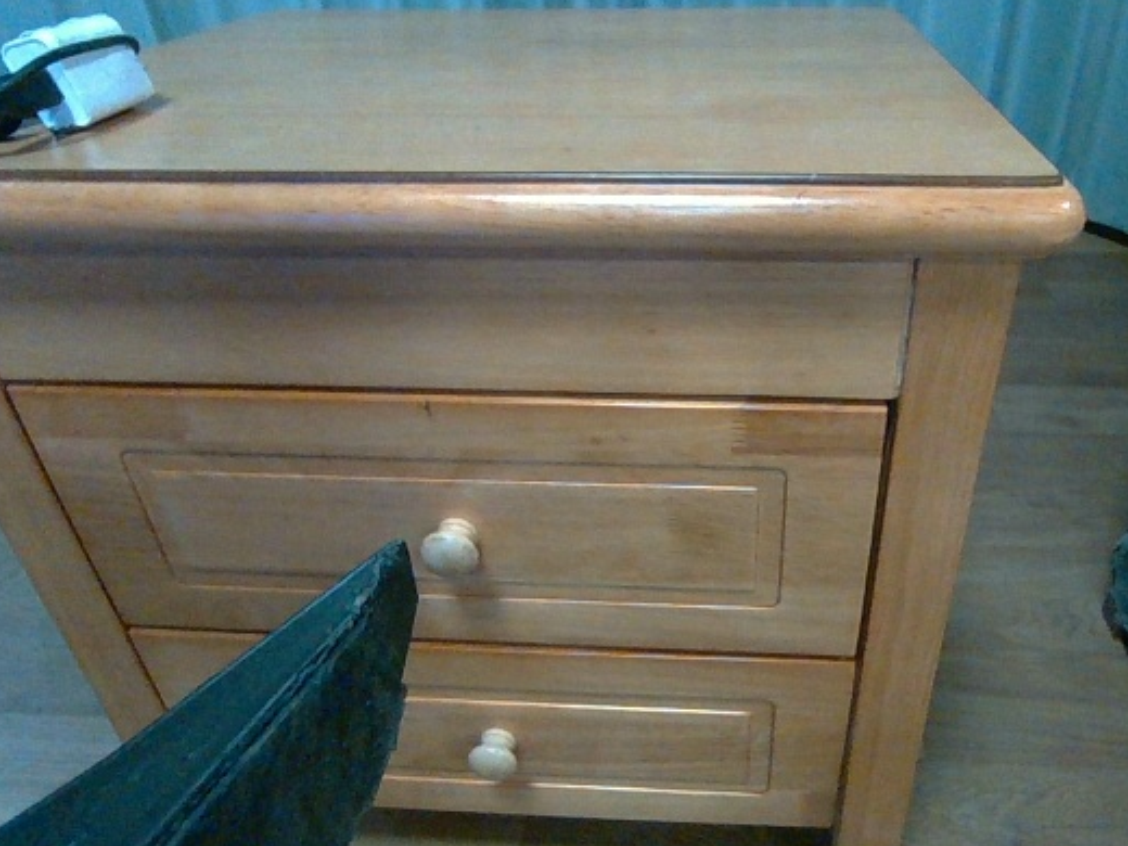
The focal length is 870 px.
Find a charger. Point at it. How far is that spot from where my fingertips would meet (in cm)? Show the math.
Where the fingertips would meet: at (749, 564), depth ≈ 10.0 cm
Charger: at (77, 74), depth ≈ 32.9 cm
Forward = object depth - fingertip depth = 32.9 - 10.0 = 22.9 cm
Right of the fingertips ≈ -24.1 cm
Down from the fingertips ≈ -13.6 cm
Straight-line distance = √(forward² + right² + down²) = √(22.9² + (-24.1)² + (-13.6)²) = 35.9 cm
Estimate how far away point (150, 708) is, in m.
0.44
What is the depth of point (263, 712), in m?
0.07
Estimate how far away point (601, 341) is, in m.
0.32
